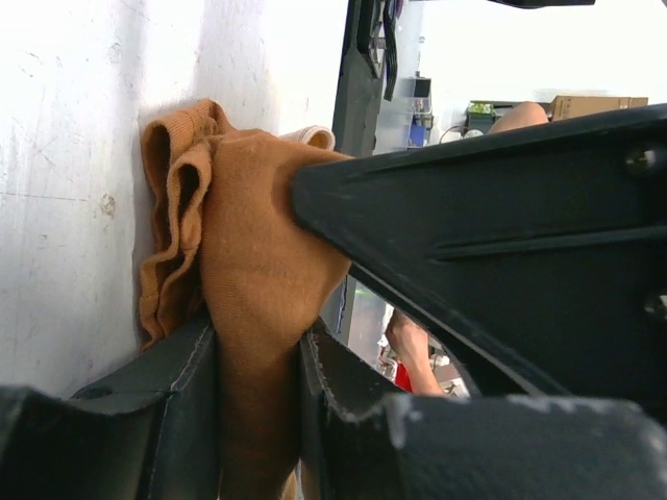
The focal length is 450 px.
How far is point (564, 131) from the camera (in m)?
0.091
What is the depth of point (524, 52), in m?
2.036
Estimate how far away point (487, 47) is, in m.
2.064
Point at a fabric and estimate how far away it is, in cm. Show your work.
Pixel: (238, 259)
Opposite edges: (141, 299), (324, 301)
Apparent size = √((324 - 141)² + (301 - 299)²) = 183 px
Physical size ≈ 4.6 cm
Depth = focal length · physical size / apparent size = 450 · 4.6 / 183 = 11.3 cm
